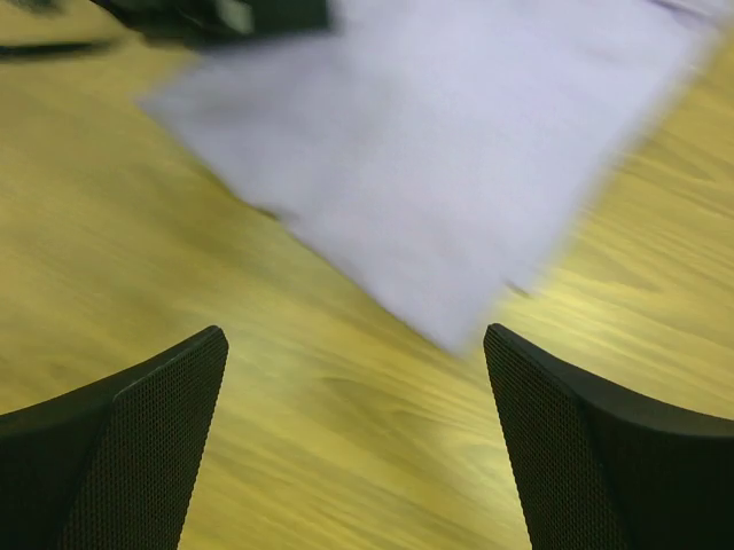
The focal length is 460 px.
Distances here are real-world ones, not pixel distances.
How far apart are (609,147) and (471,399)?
16.9cm

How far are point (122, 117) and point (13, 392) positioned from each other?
0.604 feet

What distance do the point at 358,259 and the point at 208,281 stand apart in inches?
3.62

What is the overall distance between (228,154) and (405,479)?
0.728 feet

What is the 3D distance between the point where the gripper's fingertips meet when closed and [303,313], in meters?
0.127

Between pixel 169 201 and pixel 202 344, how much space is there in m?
0.174

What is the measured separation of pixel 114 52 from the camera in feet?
0.899

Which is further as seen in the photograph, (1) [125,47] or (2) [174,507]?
(1) [125,47]

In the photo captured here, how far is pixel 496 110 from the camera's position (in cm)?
26.5

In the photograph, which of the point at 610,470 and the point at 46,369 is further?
the point at 46,369

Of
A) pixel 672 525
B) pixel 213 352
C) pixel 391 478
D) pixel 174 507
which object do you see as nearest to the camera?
pixel 672 525

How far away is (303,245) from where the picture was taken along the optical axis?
0.271 meters

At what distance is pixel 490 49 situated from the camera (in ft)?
0.861

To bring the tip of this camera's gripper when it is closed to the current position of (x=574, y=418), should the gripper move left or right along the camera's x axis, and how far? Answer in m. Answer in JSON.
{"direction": "right", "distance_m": 0.044}

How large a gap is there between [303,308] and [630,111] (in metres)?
0.224

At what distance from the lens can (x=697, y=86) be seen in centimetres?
26.1

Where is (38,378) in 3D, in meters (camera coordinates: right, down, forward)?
(-0.206, 0.062, 0.279)

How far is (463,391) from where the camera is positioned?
0.268 metres

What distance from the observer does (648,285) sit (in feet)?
0.862

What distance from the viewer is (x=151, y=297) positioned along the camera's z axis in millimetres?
275

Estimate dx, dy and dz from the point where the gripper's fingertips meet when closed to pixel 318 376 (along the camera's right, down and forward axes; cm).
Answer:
(-2.5, 3.9, 12.2)

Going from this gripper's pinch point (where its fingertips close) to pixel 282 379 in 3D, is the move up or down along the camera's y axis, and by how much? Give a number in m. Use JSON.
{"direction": "down", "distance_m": 0.042}

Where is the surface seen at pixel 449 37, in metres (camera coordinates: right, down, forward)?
(0.047, -0.141, 0.263)

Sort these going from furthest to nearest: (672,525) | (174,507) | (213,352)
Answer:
(213,352) > (174,507) > (672,525)

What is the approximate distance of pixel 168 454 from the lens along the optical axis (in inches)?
4.27

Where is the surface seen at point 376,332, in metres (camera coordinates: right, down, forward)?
(0.004, 0.032, 0.270)

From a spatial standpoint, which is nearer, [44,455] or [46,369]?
[44,455]
